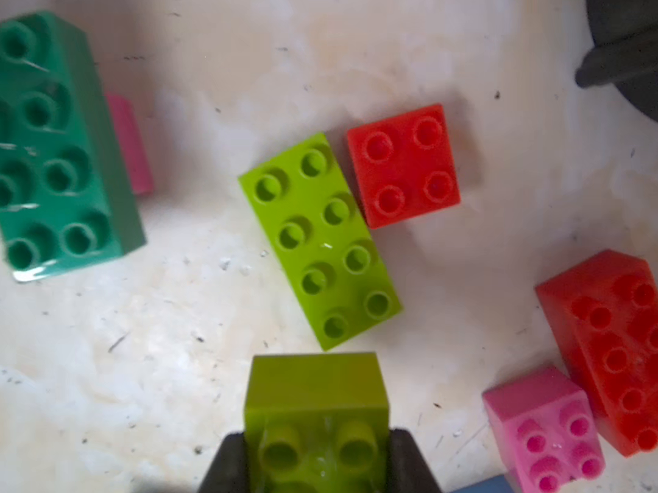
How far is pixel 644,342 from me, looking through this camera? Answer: 15 centimeters
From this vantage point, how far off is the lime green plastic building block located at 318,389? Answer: 9 centimeters
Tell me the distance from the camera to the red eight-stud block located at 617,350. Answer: 15 centimeters
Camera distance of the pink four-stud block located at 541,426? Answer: 15 centimeters
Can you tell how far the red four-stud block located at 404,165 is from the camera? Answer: 13 centimeters
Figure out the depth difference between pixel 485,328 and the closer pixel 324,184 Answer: 3 centimeters
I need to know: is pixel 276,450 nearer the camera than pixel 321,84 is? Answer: Yes
